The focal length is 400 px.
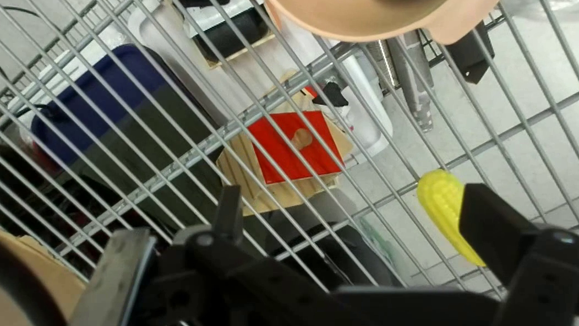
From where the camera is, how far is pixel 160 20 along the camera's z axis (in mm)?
658

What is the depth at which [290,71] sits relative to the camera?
2.238 ft

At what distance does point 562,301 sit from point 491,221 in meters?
0.057

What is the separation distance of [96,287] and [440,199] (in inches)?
11.73

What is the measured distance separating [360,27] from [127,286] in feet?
0.578

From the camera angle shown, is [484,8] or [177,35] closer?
[484,8]

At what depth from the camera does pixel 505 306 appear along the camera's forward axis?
0.081 metres

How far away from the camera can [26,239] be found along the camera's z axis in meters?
0.363

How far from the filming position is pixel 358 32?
213 millimetres

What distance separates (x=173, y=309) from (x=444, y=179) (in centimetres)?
27.8

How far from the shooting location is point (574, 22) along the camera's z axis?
0.708 m

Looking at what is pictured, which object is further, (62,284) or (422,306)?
(62,284)

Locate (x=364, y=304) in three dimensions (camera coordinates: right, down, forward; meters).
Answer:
(0.017, 0.032, 0.091)

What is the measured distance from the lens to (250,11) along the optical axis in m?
0.600

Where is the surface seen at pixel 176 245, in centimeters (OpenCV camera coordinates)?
(-3.3, 2.4, 11.7)

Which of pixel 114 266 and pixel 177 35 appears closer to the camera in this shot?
pixel 114 266

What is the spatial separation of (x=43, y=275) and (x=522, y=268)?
39.3 cm

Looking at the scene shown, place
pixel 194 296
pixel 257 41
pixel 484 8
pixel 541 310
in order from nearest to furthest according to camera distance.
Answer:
pixel 541 310
pixel 194 296
pixel 484 8
pixel 257 41

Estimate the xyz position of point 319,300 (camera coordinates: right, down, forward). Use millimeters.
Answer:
(6, 28, 84)

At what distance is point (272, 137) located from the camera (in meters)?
0.533

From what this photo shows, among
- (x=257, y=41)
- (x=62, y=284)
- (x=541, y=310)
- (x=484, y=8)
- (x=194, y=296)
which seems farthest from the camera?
(x=257, y=41)

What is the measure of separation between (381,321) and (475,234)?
0.083 m

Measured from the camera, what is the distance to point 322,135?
0.593m
